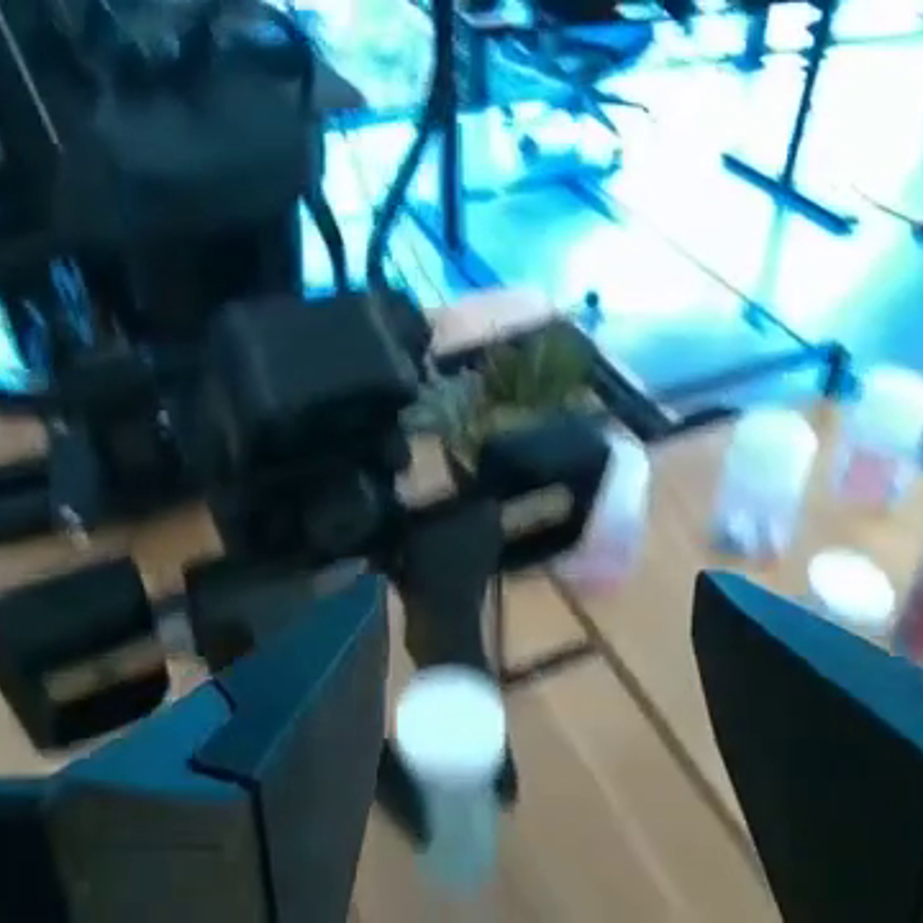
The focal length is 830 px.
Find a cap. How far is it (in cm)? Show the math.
Location: (449, 703)
Endpoints: (448, 667), (448, 783)
Apparent size = 783 - 667 = 116 px
Actual size ≈ 2.7 cm
Distance from the camera = focal length * actual size / apparent size = 830 * 2.7 / 116 = 19.3 cm
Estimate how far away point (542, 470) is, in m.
0.279
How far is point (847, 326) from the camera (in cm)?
242.4
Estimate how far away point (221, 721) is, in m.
0.067
